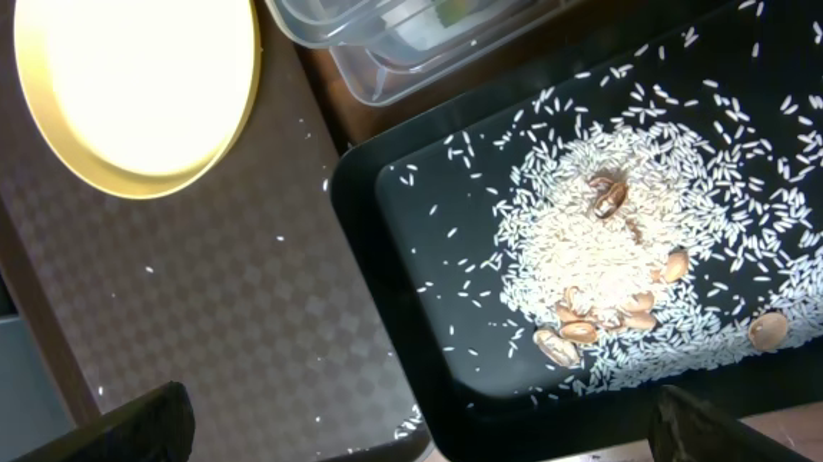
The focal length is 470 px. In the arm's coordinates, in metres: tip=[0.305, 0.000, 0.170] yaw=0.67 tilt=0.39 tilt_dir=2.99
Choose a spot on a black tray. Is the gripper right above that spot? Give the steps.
Black tray: at (500, 435)
Spot straight below the gripper: (500, 272)
Error right in the picture ~ 0.003 m
Error up in the picture ~ -0.097 m
Picture right, in the arm's axes = (cos(yaw), sin(yaw)) = (cos(0.67), sin(0.67)) = (0.784, 0.621)
Picture up, in the arm's axes = (-sin(yaw), cos(yaw)) = (-0.621, 0.784)
Move = error right * picture right + error up * picture up = 0.003 * (0.784, 0.621) + (-0.097) * (-0.621, 0.784) = (0.063, -0.074) m
New position = tip + move = (0.305, 0.000) + (0.063, -0.074) = (0.368, -0.074) m
Distance to move = sqrt(0.063**2 + (-0.074)**2) = 0.097 m
Lined up (within 0.02 m)? 0.097 >= 0.02, so no
